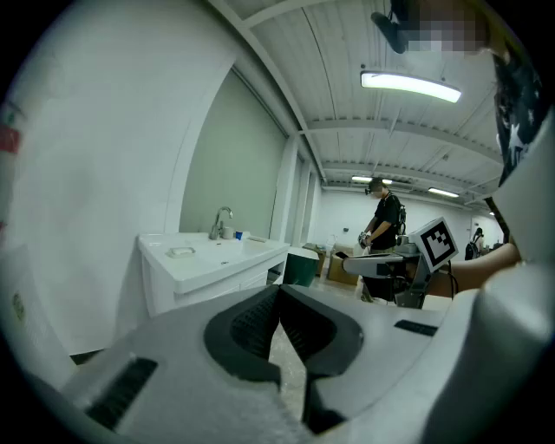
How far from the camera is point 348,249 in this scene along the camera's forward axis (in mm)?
2856

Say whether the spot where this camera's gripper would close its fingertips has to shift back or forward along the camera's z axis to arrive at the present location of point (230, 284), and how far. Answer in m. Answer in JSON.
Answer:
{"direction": "forward", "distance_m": 0.442}

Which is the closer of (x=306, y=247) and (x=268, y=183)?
(x=268, y=183)

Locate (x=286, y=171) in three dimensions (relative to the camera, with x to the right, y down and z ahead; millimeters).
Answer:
(170, -935, 2351)

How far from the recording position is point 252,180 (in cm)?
167.0

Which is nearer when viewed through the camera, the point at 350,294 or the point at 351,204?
the point at 350,294

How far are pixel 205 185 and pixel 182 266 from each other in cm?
84.6

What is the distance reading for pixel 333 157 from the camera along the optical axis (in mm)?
3639

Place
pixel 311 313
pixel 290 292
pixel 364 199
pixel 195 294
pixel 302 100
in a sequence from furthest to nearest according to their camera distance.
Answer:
pixel 364 199 > pixel 302 100 > pixel 195 294 > pixel 290 292 > pixel 311 313

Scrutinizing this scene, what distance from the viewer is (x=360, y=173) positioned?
3916 mm

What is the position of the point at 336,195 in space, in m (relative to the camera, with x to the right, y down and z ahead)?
(2.175, -0.942, 4.508)

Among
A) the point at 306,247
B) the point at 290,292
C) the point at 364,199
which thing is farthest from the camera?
the point at 364,199

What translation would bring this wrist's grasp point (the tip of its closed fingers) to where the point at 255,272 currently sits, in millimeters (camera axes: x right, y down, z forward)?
(-140, 255, 637)

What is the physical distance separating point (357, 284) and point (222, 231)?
2.62 m

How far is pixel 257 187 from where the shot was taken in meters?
1.78

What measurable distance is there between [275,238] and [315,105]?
8.500ft

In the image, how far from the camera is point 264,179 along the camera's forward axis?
192.8 centimetres

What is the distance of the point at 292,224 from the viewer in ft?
10.66

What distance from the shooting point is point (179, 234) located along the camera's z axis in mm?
734

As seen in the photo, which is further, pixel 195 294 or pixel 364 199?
pixel 364 199

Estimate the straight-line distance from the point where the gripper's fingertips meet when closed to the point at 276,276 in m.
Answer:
1.17

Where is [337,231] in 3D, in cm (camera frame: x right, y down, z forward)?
(213.7, 35.1, 439.4)

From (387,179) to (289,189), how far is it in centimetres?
367.8

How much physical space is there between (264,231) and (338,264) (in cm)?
155.7

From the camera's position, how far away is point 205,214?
1076mm

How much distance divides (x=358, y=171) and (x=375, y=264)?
4.66m

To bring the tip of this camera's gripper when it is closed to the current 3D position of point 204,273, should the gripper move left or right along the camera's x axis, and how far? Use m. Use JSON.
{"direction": "left", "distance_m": 0.255}
